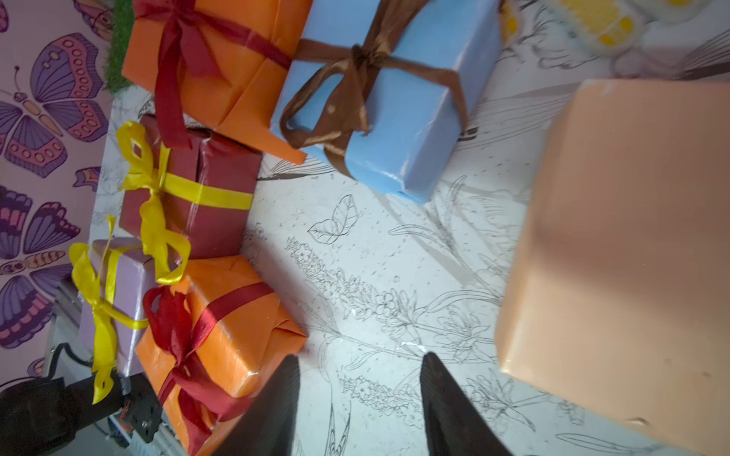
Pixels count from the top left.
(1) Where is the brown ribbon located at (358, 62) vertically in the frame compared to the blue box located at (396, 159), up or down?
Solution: Up.
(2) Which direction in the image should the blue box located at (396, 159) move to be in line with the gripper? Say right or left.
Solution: Left.
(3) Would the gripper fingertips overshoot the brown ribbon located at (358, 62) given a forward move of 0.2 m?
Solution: Yes.
